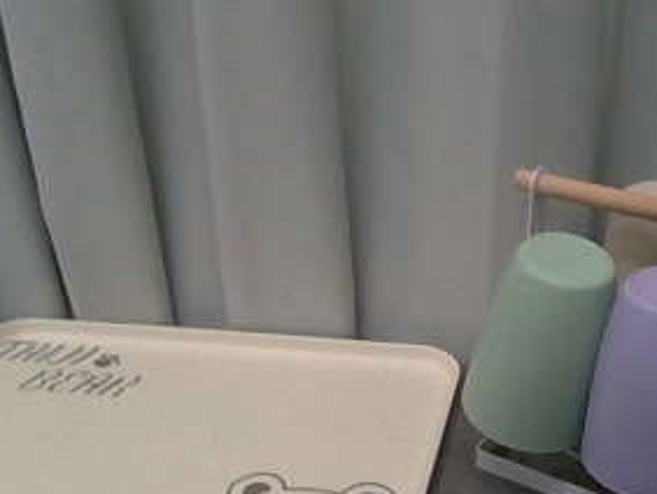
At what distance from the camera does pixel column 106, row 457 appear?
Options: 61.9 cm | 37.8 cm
61.9 cm

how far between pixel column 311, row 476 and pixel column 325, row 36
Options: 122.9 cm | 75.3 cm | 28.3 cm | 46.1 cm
28.3 cm

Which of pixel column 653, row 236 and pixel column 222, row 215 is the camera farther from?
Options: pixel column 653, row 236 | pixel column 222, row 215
pixel column 222, row 215

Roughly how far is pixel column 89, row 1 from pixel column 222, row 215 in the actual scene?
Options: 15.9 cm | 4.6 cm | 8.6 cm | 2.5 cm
15.9 cm

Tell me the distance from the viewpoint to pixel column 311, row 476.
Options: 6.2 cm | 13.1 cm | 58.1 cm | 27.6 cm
58.1 cm

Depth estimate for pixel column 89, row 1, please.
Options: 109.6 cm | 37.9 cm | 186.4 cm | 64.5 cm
64.5 cm

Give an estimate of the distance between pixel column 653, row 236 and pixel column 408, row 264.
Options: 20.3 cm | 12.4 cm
20.3 cm

